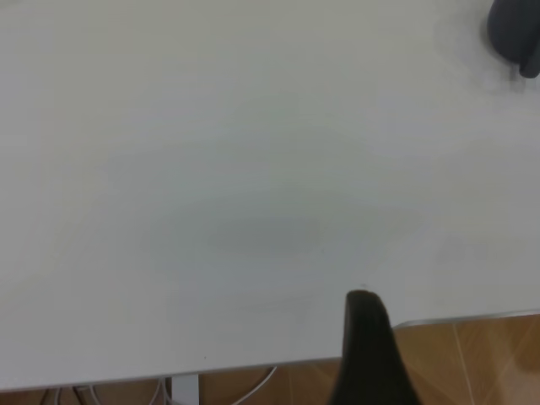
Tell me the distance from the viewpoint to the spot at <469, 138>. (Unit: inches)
Close to 21.6 inches.
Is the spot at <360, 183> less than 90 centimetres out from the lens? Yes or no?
yes
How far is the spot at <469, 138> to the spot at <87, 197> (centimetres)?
Around 39.9 centimetres.
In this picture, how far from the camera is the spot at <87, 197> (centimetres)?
Depth: 52.4 centimetres.
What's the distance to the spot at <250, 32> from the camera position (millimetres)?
612 millimetres.
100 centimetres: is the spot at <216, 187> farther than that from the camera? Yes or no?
no
